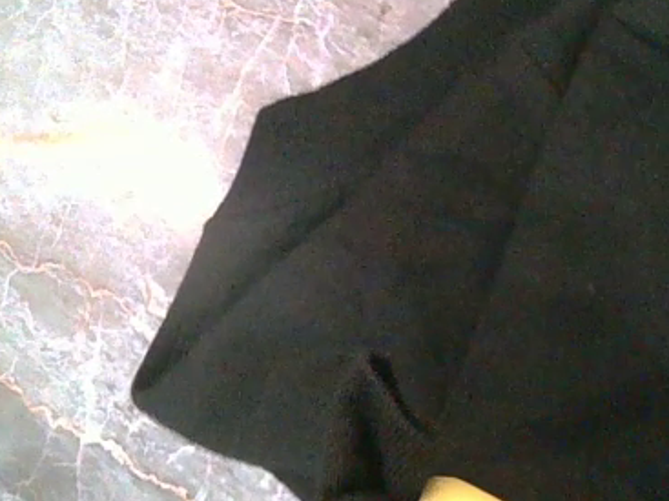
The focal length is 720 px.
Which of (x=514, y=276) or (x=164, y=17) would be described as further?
(x=164, y=17)

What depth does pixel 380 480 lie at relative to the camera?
0.093m

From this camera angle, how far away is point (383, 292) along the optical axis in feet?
0.489

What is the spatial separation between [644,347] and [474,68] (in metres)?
0.064

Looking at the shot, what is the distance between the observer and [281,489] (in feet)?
0.574

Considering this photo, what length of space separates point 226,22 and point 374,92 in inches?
1.64

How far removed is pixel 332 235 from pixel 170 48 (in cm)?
6.5

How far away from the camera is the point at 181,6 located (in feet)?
0.568

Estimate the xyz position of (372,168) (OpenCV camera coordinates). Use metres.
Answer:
(0.008, -0.017, 0.152)

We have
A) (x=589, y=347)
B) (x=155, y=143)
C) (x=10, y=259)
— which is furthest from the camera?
(x=10, y=259)

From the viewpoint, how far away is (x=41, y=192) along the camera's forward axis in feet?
0.635

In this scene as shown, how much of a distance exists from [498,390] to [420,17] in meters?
0.080

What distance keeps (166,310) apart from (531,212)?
9.5cm

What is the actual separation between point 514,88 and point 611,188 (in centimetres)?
2.7

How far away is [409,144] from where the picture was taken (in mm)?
146

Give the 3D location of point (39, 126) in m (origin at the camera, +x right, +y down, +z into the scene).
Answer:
(-0.076, -0.032, 0.192)

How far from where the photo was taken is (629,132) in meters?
0.129

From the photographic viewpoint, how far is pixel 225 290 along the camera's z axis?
0.163 meters

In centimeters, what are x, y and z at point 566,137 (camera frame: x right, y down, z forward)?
(4.4, -2.2, 13.3)

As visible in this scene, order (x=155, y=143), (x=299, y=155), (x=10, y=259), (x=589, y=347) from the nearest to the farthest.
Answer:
(x=589, y=347) < (x=299, y=155) < (x=155, y=143) < (x=10, y=259)

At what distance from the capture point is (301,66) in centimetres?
16.3

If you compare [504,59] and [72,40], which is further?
[72,40]

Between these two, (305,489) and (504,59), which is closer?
(504,59)
